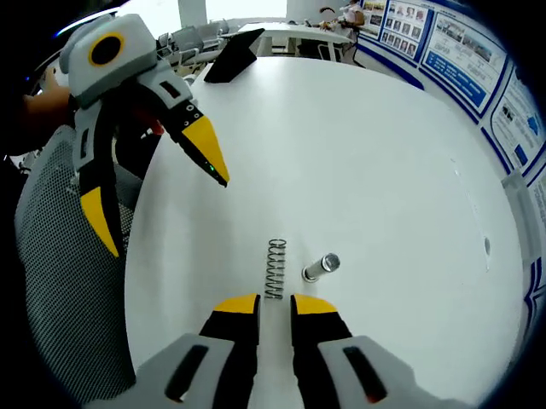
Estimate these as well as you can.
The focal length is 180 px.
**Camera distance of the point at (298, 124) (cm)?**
around 24.4 cm

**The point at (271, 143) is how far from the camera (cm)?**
around 22.3 cm

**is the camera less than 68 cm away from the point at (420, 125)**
yes

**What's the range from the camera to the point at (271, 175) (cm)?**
around 19.9 cm

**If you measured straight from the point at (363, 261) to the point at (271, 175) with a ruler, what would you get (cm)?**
around 13.4 cm

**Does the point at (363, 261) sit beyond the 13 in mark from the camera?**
no

